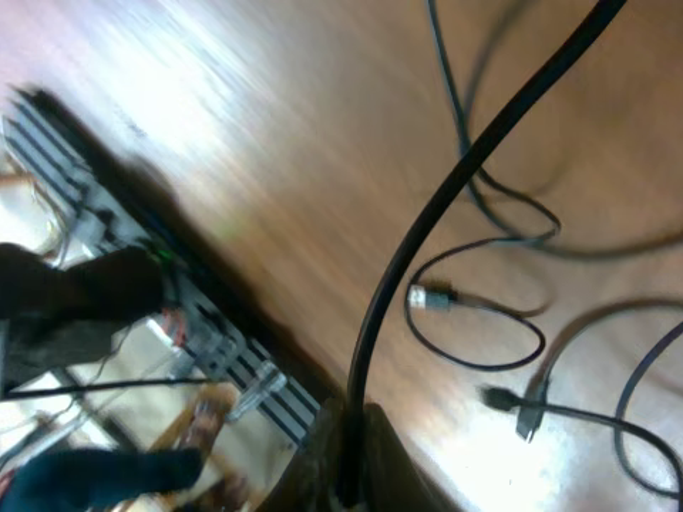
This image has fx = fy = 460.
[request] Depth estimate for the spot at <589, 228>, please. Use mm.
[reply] 249 mm.
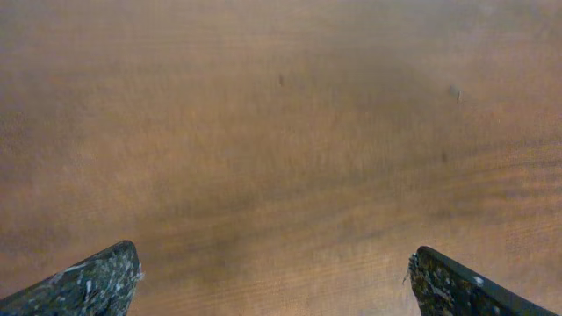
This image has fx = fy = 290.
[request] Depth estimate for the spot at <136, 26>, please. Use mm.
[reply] 257 mm.
